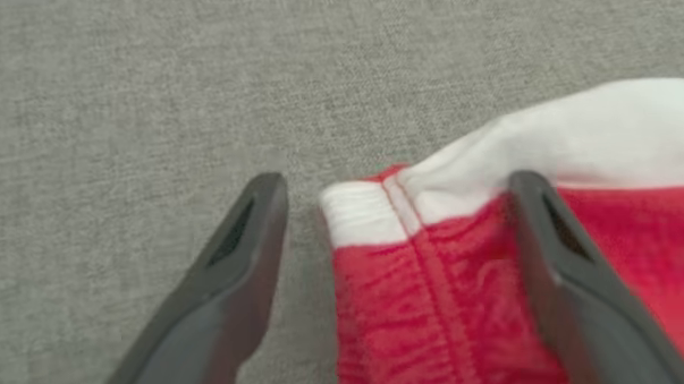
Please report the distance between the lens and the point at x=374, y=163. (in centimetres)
14.3 cm

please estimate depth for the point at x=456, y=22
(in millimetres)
167 mm

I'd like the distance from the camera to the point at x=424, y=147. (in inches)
5.8 in

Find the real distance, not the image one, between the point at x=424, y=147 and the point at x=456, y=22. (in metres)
0.048 m

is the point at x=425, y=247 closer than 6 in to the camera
yes

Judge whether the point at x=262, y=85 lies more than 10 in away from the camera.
no

